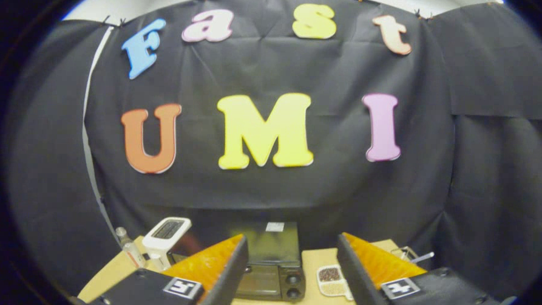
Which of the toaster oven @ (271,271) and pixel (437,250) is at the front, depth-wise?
toaster oven @ (271,271)
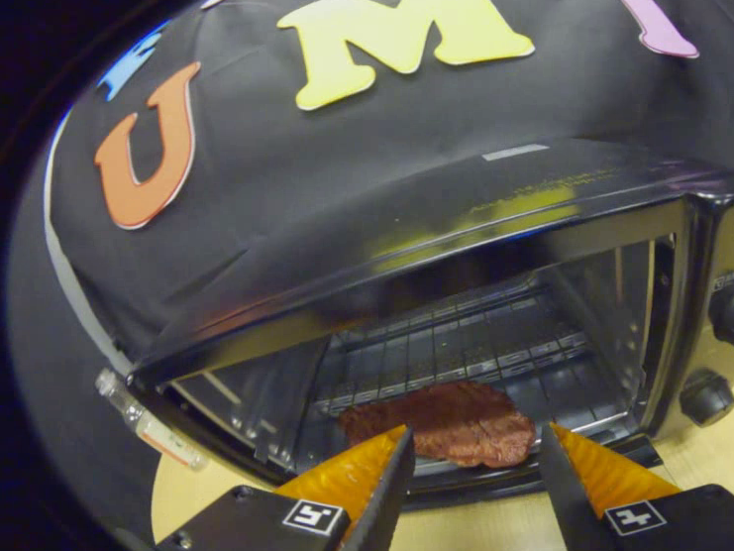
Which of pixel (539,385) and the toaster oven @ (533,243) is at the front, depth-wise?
toaster oven @ (533,243)
